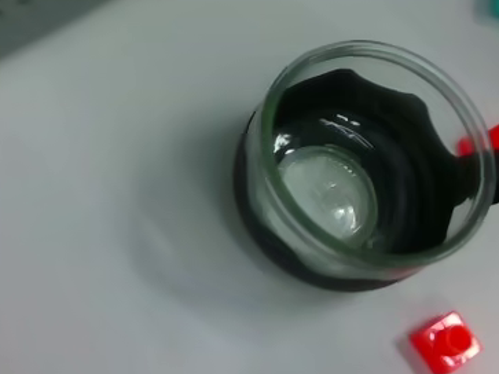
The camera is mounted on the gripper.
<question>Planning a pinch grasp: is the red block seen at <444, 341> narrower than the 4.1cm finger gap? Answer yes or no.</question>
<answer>yes</answer>
